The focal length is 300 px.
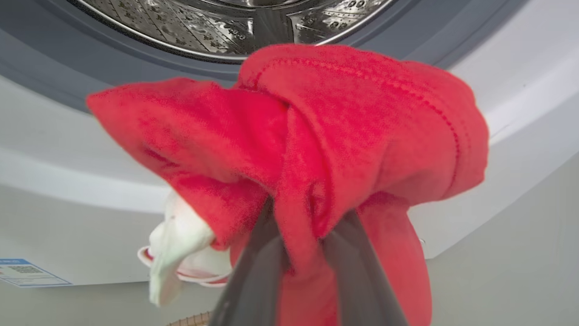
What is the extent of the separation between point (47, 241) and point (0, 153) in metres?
0.120

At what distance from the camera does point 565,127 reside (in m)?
0.200

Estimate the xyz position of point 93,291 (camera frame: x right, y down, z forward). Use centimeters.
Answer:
(-27.9, 18.3, 43.8)

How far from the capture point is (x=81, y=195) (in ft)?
0.795

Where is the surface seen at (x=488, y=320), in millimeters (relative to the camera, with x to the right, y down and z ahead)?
(319, 254, 440)

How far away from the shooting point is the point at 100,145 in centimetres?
22.2

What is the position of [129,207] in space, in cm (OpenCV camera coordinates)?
(-13.2, 3.7, 25.6)

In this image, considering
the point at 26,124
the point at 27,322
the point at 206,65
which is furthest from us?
the point at 27,322

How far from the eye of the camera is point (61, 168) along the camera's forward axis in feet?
0.768

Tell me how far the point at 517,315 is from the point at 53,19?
26.58 inches

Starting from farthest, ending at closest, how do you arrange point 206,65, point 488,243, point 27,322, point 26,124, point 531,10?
point 488,243 > point 27,322 > point 206,65 > point 26,124 > point 531,10

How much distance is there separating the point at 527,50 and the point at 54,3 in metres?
0.312

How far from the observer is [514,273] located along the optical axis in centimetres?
48.8

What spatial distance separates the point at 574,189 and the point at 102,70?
88.7 centimetres

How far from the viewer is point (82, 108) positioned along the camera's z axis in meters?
0.195

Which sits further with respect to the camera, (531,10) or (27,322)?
(27,322)

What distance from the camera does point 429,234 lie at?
13.79 inches

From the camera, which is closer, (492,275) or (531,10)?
(531,10)

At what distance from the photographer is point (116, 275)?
393mm

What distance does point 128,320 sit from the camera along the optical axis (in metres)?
0.421

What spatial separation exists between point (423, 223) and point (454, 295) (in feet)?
0.784

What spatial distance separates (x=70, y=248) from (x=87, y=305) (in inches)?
6.67

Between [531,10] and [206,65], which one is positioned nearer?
[531,10]
